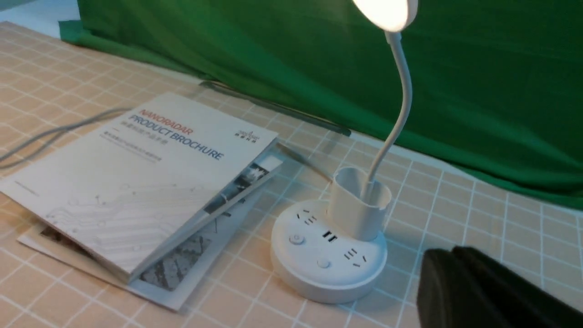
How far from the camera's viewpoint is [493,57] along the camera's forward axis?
56.1cm

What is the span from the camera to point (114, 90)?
715mm

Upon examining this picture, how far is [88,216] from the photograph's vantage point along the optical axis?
1.459ft

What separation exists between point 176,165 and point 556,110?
51.3 centimetres

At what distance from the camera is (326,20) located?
61.7 centimetres

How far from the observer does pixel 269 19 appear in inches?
25.75

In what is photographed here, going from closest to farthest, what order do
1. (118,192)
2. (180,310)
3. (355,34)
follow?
(180,310) → (118,192) → (355,34)

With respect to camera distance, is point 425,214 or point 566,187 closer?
point 425,214

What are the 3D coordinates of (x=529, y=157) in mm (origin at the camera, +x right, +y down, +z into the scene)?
(340, -20, 614)

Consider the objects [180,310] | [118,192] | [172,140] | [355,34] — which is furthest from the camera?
[355,34]

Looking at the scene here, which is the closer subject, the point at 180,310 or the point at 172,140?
the point at 180,310

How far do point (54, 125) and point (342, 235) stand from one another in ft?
1.533

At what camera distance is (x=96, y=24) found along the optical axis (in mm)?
782

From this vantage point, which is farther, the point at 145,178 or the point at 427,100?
the point at 427,100

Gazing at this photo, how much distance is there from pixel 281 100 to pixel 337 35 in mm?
155

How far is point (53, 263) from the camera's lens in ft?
1.460

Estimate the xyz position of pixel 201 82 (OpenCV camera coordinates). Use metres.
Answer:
(-0.183, -0.164, 0.764)

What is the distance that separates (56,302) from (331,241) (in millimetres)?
289

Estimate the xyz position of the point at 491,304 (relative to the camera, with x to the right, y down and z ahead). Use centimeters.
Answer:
(3.9, 2.7, 8.5)

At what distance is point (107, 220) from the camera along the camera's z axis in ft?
1.455

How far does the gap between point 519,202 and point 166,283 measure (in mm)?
495

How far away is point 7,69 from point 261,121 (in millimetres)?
466

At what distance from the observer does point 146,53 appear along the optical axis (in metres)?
0.782
